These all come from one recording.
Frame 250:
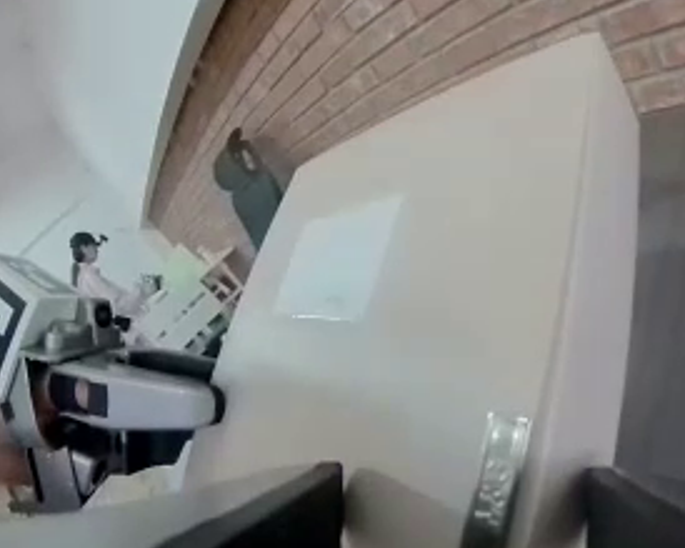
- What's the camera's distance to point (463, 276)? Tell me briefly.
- Its depth is about 102 mm.
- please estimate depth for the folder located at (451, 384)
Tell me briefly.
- Maybe 93 mm.
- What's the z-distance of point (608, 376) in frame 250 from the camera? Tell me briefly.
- 83 mm from the camera.
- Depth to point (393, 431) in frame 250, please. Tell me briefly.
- Roughly 101 mm.
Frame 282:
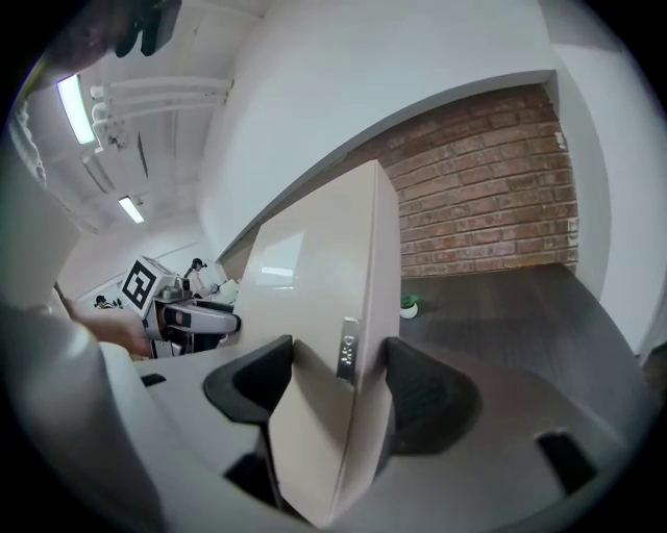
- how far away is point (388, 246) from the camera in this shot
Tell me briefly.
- Approximately 107 mm.
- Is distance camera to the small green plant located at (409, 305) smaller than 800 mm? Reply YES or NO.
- YES.
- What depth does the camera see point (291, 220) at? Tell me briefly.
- 155 mm, roughly.
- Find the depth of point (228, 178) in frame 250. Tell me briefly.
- The depth is 1380 mm.
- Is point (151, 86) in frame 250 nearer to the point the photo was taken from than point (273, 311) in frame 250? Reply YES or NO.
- NO.
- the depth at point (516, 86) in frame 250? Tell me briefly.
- Somewhere near 113 mm.
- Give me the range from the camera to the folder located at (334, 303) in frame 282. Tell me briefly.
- I'd estimate 98 mm.
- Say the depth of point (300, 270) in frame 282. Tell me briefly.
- Somewhere near 122 mm.
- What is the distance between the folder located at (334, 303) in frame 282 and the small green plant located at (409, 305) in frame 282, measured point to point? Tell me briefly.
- Estimated: 434 mm.
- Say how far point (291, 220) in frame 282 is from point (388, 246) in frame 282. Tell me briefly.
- About 101 mm, straight-line.
